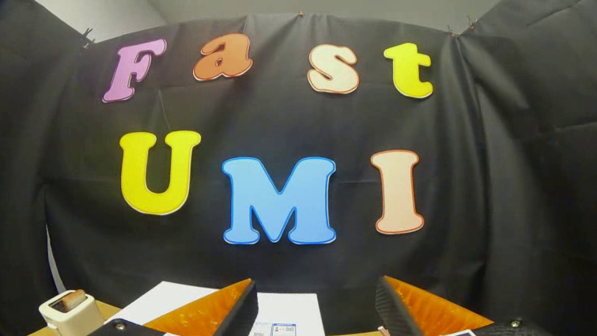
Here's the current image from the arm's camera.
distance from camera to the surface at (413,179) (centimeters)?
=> 78.7
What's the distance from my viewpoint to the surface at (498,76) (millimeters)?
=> 662
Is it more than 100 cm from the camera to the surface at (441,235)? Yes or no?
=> No
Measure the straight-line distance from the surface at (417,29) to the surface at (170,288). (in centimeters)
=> 140.7
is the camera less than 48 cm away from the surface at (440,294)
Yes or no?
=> No
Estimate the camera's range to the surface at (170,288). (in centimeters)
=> 53.1
